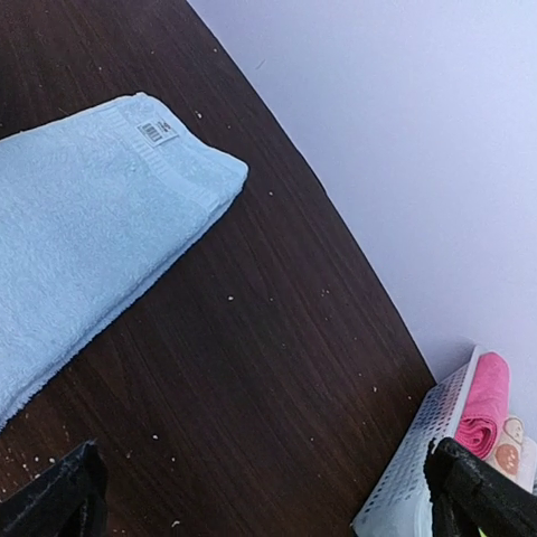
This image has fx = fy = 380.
Compared with the basket at (396, 509), is the towel at (38, 234) further right or left in the photo? left
In the image, does the basket at (396, 509) appear up or down from the towel at (38, 234)? down
